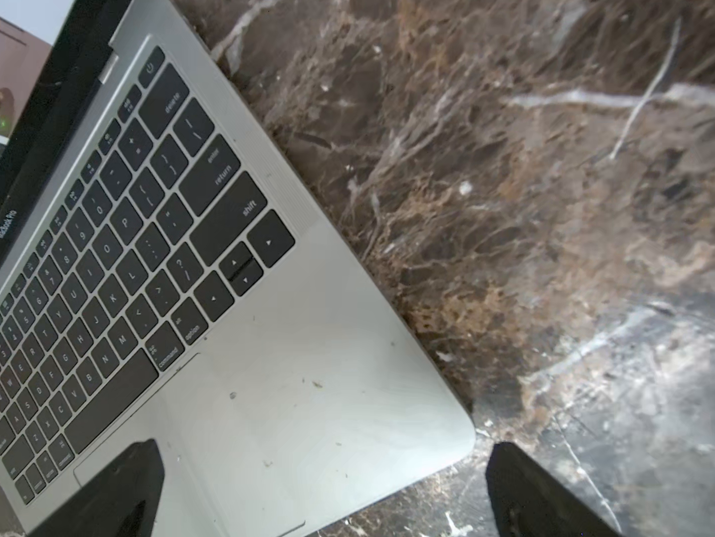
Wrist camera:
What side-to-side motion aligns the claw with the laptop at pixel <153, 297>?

Close to 8.1cm to the left.

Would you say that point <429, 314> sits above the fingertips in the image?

Yes.

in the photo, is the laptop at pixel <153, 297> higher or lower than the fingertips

In the photo, the laptop at pixel <153, 297> appears higher than the fingertips.

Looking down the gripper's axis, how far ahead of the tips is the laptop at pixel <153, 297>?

7.7cm or so.

